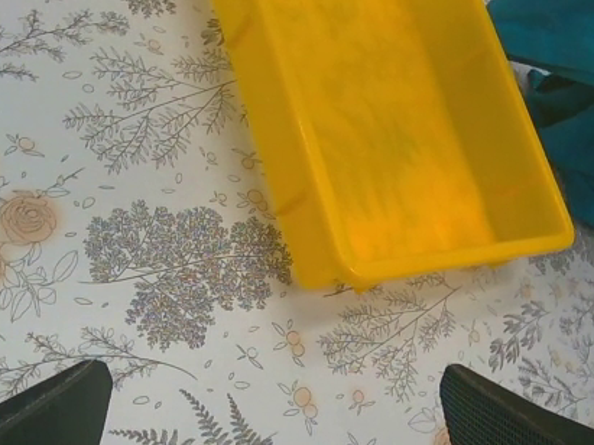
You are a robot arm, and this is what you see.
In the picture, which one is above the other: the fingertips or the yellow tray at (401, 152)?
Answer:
the yellow tray at (401, 152)
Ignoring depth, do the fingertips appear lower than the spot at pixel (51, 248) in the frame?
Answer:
yes
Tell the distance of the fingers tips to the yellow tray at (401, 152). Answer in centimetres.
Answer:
35.4 cm
